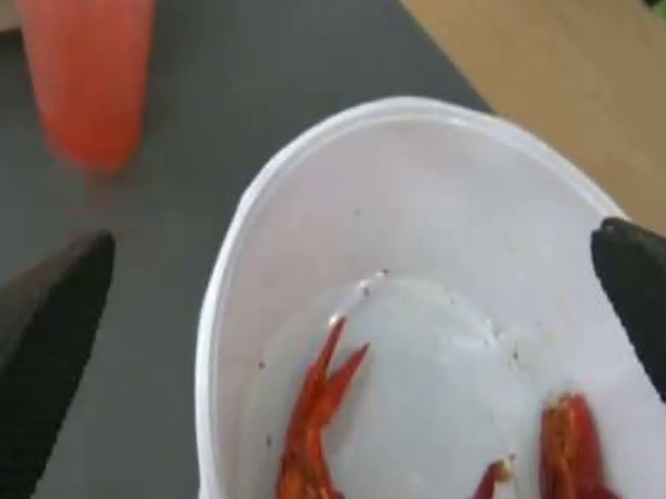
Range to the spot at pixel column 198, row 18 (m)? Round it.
0.41
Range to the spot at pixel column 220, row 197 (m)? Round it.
0.35
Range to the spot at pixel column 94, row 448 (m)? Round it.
0.27
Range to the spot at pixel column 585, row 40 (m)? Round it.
0.54
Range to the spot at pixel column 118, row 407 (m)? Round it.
0.29
